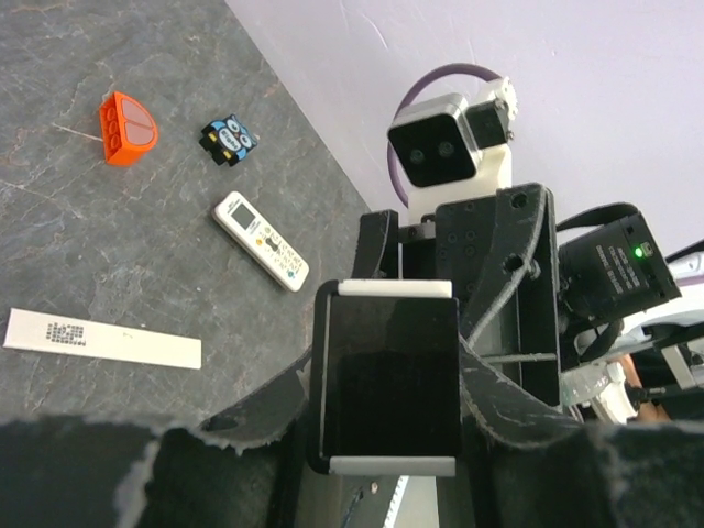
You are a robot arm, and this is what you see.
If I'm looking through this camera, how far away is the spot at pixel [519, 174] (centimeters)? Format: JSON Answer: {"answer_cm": 74.7}
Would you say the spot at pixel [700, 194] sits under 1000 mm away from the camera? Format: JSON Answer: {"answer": true}
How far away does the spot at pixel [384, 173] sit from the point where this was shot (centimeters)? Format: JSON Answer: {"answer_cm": 82.0}
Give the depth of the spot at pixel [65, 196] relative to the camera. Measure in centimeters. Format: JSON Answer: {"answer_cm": 42.7}
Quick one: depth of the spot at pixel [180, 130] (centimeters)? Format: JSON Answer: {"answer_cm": 56.1}
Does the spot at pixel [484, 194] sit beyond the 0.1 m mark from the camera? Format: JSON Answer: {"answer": true}
